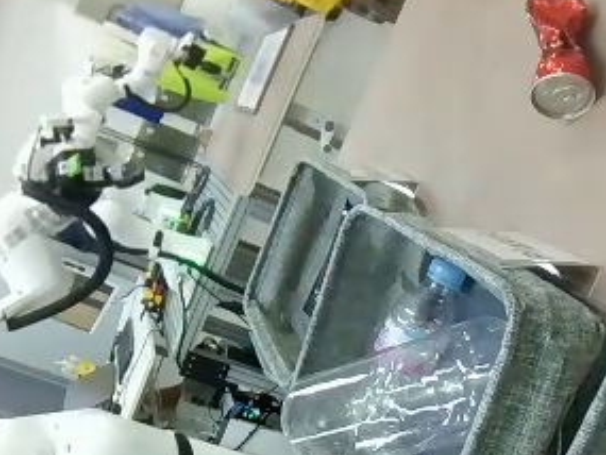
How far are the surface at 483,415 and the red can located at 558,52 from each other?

30.8 cm.

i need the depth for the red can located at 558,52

57.7 cm.

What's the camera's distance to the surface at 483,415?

42.0 cm.

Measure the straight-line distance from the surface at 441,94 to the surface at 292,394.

39.6 cm.

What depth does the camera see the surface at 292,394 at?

69.8 cm.

